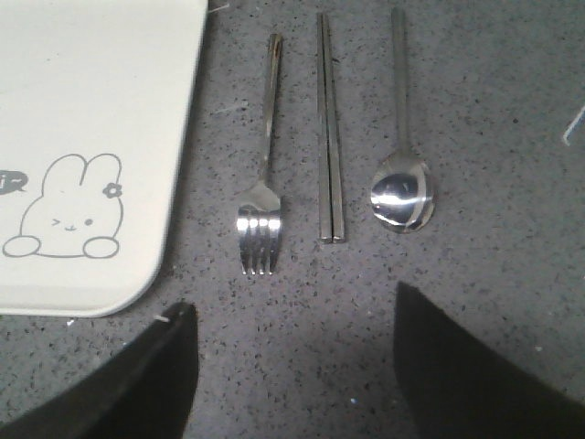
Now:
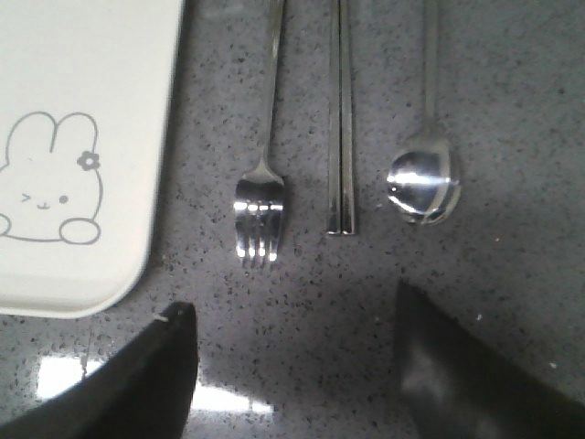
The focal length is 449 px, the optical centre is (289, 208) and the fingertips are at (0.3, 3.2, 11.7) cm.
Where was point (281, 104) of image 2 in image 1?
[278, 140]
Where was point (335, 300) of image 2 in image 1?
[330, 298]
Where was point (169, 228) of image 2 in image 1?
[180, 242]
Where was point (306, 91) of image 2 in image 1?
[299, 130]
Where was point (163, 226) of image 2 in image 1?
[174, 241]
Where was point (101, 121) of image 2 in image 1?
[124, 158]
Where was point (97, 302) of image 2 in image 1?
[112, 304]
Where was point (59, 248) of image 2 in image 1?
[82, 262]
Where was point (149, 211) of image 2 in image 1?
[162, 227]
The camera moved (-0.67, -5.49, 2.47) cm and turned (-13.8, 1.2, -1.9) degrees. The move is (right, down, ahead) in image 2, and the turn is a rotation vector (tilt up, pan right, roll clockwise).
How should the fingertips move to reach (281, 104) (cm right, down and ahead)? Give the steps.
In image 1: (278, 140)
Lens distortion: small
With the camera's turn undone = (278, 140) rotated by (13.8, -1.2, 1.9) degrees = (272, 22)
Shift in y = 22 − 104 = -82 px
Pixels from centre = 22 − 208 = -186 px
Depth = (focal length × move down − pixels from centre × move ahead) ÷ shift = (449 × (-5.49) − (-186) × 2.47) ÷ (-82) = (-2465.01 − (-459.42)) ÷ (-82) = -2005.59 ÷ (-82) = 24.5 cm
Right of the camera = (x − centre x) × depth ÷ focal length = (281 − 289) × 24.5 ÷ 449 = -0.4 cm
Down from the camera = (y − centre y) × depth ÷ focal length = (104 − 208) × 24.5 ÷ 449 = -5.7 cm
Offset = (right, down, depth) − fingertips = (-0.4, -5.7, 24.5) − (0.3, 3.2, 11.7) = (-0.7, -8.9, 12.8) cm
Between the fingers? no
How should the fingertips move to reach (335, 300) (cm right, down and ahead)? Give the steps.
In image 1: (330, 298)
Lens distortion: small
With the camera's turn undone = (330, 298) rotated by (13.8, -1.2, 1.9) degrees = (319, 190)
Shift in y = 190 − 300 = -110 px
Pixels from centre = 190 − 208 = -18 px
Depth = (focal length × move down − pixels from centre × move ahead) ÷ shift = (449 × (-5.49) − (-18) × 2.47) ÷ (-110) = (-2465.01 − (-44.46)) ÷ (-110) = -2420.55 ÷ (-110) = 22.0 cm
Right of the camera = (x − centre x) × depth ÷ focal length = (335 − 289) × 22.0 ÷ 449 = 2.3 cm
Down from the camera = (y − centre y) × depth ÷ focal length = (300 − 208) × 22.0 ÷ 449 = 4.5 cm
Offset = (right, down, depth) − fingertips = (2.3, 4.5, 22.0) − (0.3, 3.2, 11.7) = (2.0, 1.3, 10.3) cm
Between the fingers? no
